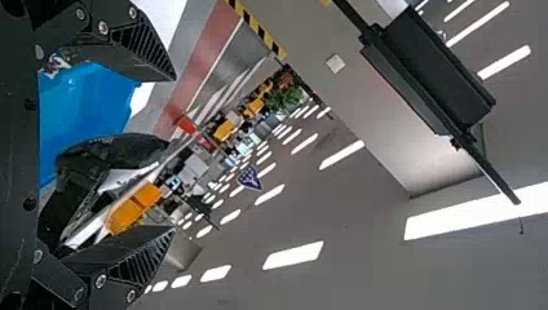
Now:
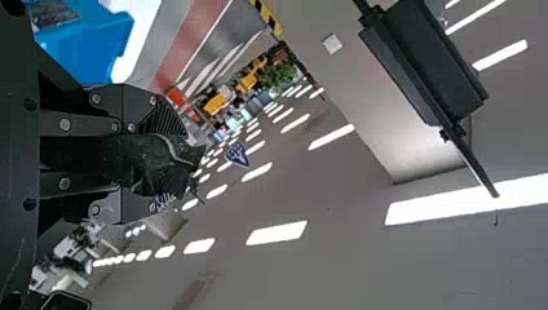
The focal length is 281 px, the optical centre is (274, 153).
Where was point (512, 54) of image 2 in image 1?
[515, 61]
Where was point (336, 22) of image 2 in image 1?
[337, 44]
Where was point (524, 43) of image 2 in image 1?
[527, 48]
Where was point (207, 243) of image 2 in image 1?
[223, 270]
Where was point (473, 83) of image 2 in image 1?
[479, 90]
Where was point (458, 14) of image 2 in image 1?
[457, 26]
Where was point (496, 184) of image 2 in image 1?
[517, 190]
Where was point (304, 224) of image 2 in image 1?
[321, 244]
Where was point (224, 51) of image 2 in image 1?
[231, 78]
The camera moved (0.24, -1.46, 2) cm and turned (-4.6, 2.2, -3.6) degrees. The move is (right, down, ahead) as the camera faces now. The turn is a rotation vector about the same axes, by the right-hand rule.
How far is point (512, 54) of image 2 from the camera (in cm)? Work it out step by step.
Same point in image 1: (515, 61)
Lens distortion: small
Without the rotation = (515, 61) rotated by (4.6, -2.2, 3.6) degrees = (509, 54)
Shift in x = 509 - 512 = -3 px, too small to triangulate
Estimated depth ≈ 326.6 cm
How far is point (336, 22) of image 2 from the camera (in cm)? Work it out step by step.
Same point in image 1: (337, 44)
Lens distortion: small
Without the rotation = (337, 44) rotated by (4.6, -2.2, 3.6) degrees = (335, 22)
Shift in x = 335 - 336 = -1 px, too small to triangulate
Estimated depth ≈ 219.6 cm
